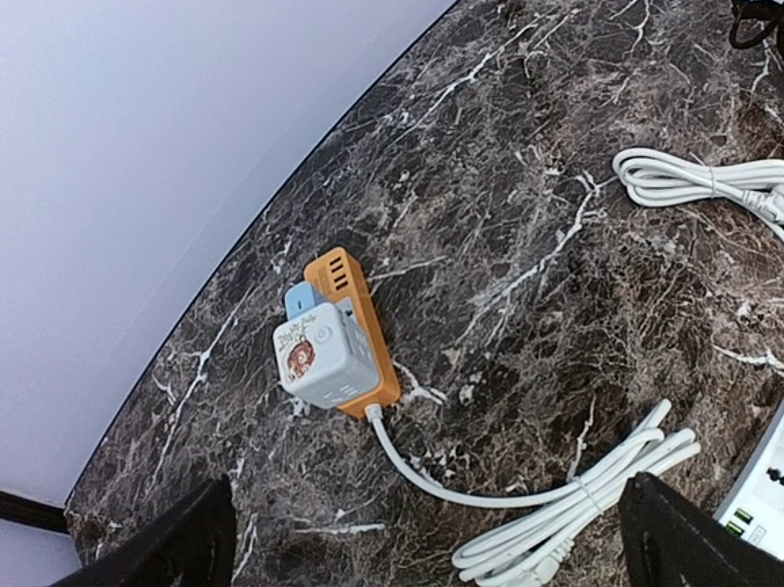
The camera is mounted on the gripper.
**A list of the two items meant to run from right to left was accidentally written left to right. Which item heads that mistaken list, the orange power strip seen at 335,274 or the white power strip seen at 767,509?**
The orange power strip

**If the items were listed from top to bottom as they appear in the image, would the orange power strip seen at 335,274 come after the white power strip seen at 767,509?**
No

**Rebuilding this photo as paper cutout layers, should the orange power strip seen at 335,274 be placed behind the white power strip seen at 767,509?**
Yes

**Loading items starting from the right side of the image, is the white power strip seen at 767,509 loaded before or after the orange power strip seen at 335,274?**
Before

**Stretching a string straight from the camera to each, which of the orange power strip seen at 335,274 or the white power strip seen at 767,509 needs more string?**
The orange power strip

